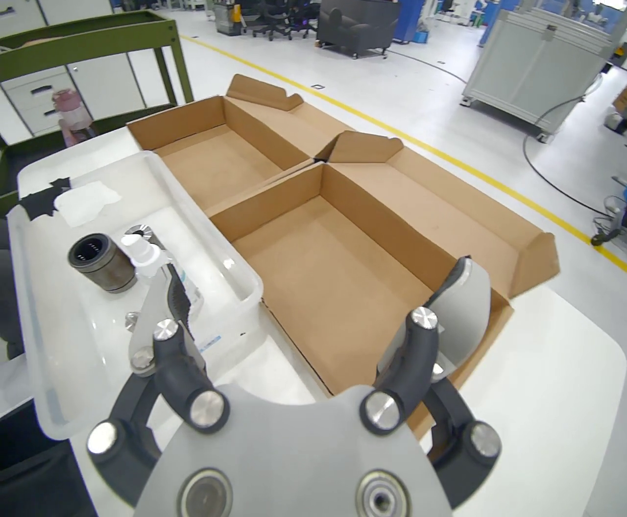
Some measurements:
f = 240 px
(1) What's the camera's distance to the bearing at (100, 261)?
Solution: 26.6 centimeters
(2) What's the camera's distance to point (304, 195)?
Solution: 40.7 centimeters
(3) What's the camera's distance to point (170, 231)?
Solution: 38.0 centimeters
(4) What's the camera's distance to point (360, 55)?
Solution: 313.1 centimeters
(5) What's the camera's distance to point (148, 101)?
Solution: 191.8 centimeters
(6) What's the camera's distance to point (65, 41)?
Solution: 44.6 centimeters
